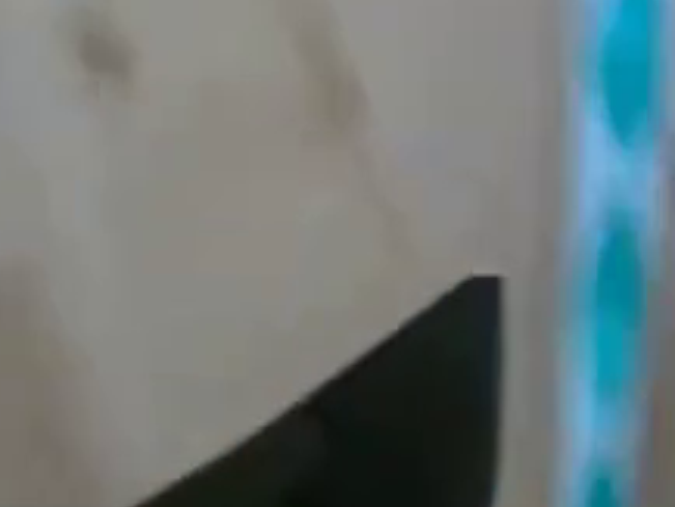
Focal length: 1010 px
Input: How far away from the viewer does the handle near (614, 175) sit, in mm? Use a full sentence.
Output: Relative to the camera, the handle near (614, 175) sits at a depth of 140 millimeters.
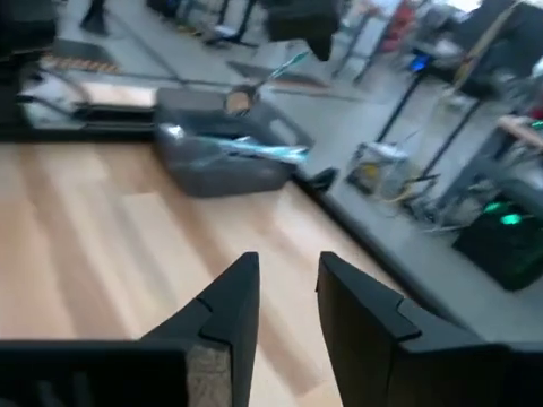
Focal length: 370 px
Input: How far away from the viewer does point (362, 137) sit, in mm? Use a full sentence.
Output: Relative to the camera, point (362, 137) sits at a depth of 3730 millimeters.
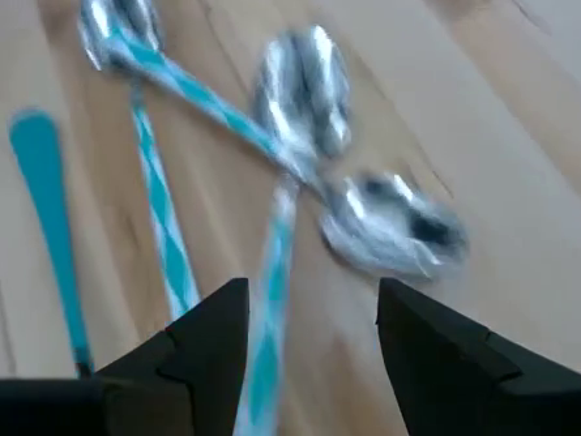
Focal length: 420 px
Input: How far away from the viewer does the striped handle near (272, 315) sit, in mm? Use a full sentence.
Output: Relative to the camera, the striped handle near (272, 315) sits at a depth of 148 millimeters.
